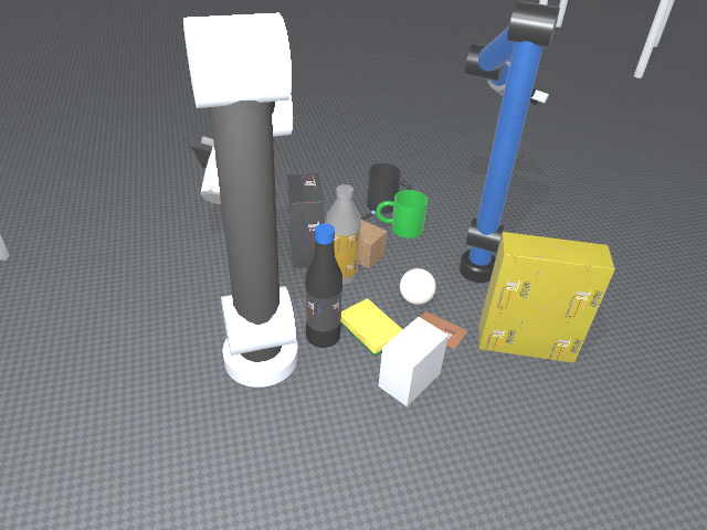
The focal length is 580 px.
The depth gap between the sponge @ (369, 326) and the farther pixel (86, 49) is 99.3 cm.
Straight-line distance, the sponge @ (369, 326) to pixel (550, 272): 31.6 cm.
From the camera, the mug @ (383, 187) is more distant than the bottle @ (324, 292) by 35.6 cm.
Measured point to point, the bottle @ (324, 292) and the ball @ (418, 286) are 21.0 cm apart.
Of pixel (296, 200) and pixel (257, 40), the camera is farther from pixel (296, 200).
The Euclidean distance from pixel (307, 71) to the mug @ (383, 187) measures 84.6 cm.
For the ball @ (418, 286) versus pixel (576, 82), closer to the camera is the ball @ (418, 286).
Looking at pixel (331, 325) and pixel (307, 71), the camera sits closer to pixel (331, 325).
